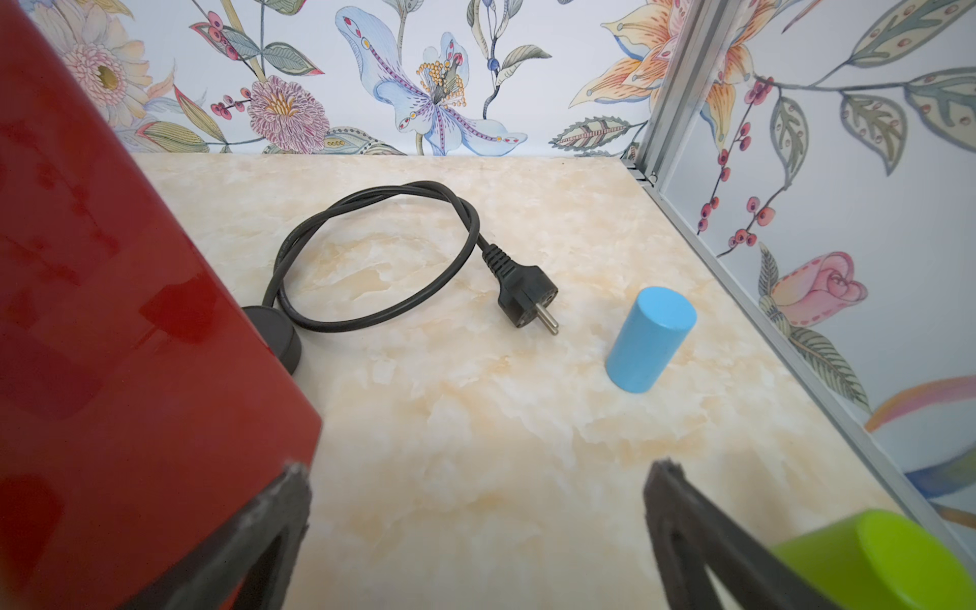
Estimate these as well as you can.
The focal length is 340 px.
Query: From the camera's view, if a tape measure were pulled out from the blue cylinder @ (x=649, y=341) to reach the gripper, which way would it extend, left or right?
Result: left
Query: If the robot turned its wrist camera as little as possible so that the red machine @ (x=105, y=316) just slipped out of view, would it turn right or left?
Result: right
